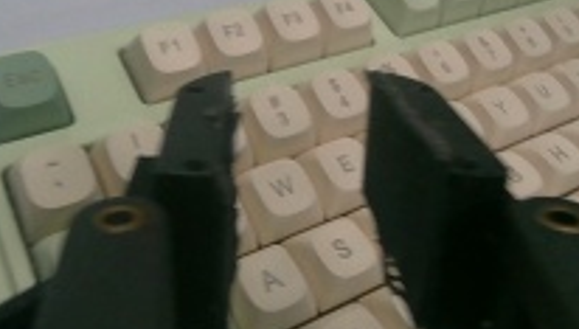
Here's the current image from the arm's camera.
> Tell me which of the keyboard at [546, 46] and pixel [476, 248] is more distant from the lens.
The keyboard at [546, 46].
> Compare pixel [175, 192] with pixel [217, 37]: which one is closer to the camera?
Pixel [175, 192].
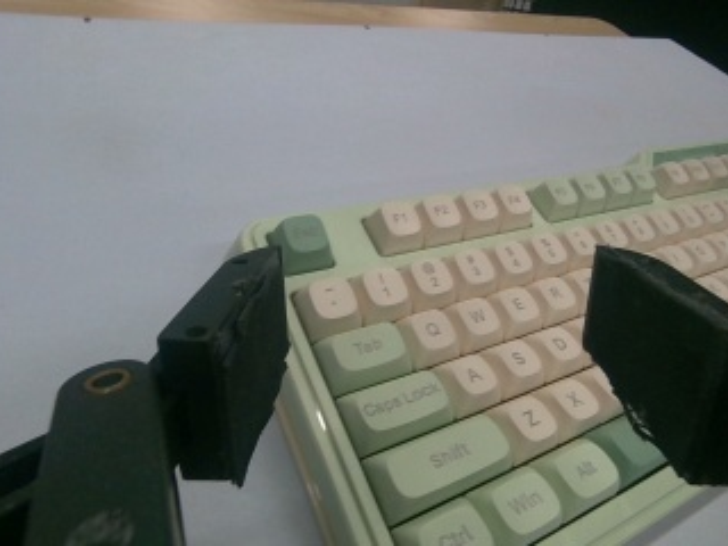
> Tell me which of pixel [214, 331] and the keyboard at [497, 351] is more distant from the lens.
The keyboard at [497, 351].
> Compare pixel [146, 394] with pixel [142, 69]: which one is closer to the camera?
Pixel [146, 394].
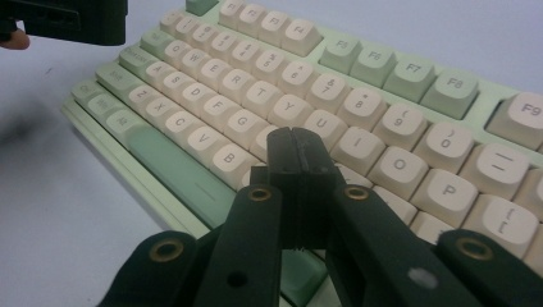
> Tell me which of the keyboard at [333, 96] and pixel [347, 21] is more distant from the lens.
Pixel [347, 21].
> Compare pixel [471, 95] with pixel [320, 265]: which one is closer to the camera?
Pixel [320, 265].
